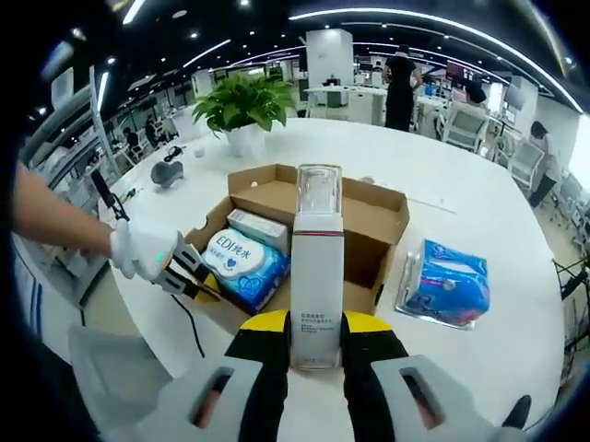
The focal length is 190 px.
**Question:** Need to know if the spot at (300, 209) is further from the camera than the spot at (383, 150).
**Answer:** No.

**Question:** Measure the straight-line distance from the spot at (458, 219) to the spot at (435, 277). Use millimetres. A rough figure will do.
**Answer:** Roughly 257 mm.

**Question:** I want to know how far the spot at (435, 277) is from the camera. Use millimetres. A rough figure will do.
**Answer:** Roughly 213 mm.

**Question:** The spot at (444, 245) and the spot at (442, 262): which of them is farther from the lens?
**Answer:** The spot at (444, 245).

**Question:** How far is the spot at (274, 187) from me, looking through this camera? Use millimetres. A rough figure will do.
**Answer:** Roughly 393 mm.

